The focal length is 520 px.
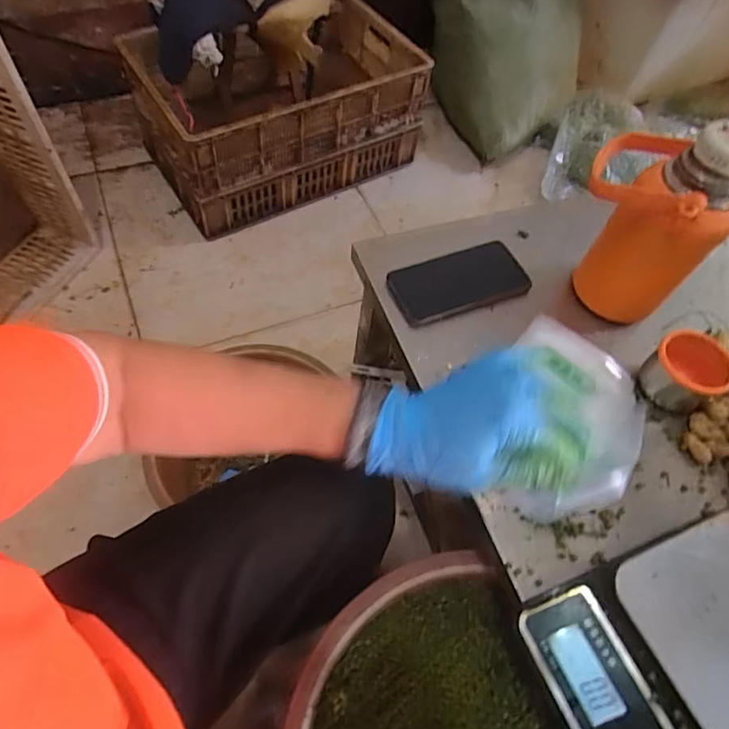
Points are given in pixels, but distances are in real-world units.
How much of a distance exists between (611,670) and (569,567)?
81mm

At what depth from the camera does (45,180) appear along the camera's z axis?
105.7cm

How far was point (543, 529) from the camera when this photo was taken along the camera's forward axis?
18.16 inches

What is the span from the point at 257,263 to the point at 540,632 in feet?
3.31

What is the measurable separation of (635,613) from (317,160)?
1150 mm

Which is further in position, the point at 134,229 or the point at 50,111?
the point at 50,111

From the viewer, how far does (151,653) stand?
404 mm

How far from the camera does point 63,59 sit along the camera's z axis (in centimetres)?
144.7

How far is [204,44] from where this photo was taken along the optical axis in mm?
934

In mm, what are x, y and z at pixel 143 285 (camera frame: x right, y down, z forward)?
(-493, -176, 1131)

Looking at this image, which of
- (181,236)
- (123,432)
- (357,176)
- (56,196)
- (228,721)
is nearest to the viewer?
(123,432)

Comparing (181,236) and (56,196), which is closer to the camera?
(56,196)

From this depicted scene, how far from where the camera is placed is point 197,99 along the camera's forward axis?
4.593ft

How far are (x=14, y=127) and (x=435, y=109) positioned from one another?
4.046 ft

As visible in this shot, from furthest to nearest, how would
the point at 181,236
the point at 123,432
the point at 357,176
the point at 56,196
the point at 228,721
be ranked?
the point at 357,176 > the point at 181,236 > the point at 56,196 > the point at 228,721 > the point at 123,432

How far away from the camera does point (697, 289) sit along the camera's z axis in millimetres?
642

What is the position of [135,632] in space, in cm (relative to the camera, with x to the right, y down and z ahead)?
(-18.6, 21.6, 40.8)

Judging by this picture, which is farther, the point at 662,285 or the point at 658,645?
the point at 662,285

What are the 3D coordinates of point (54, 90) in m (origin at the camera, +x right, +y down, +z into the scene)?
(-0.916, -0.810, 1.503)

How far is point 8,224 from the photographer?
4.083 feet

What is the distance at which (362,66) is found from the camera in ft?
4.91

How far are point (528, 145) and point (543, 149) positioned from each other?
0.04m

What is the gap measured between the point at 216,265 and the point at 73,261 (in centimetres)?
33.8
